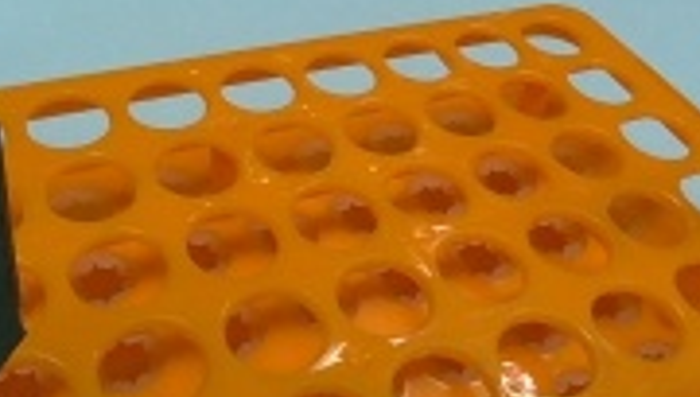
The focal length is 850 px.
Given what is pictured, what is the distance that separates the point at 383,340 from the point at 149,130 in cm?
7.2

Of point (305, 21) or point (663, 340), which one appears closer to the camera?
point (663, 340)

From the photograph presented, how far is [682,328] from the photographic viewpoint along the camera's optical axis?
0.555 feet

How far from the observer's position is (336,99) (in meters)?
0.205

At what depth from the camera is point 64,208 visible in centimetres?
17.4

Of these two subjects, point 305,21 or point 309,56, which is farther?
point 305,21

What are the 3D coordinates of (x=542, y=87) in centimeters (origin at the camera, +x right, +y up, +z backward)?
(5.1, 3.0, -22.4)

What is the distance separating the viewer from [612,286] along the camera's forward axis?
0.573ft

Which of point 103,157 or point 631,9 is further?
point 631,9

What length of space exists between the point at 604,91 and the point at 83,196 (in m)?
0.142

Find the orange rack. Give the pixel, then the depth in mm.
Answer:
(301,297), 162 mm

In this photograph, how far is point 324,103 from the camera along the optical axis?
20.4cm

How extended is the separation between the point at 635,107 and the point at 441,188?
0.066 meters

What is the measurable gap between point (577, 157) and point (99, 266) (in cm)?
11.7

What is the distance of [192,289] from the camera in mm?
160

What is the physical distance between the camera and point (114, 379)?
15.0cm

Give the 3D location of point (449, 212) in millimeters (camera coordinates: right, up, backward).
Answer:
(22, -3, -190)

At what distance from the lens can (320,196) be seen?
18.3 cm
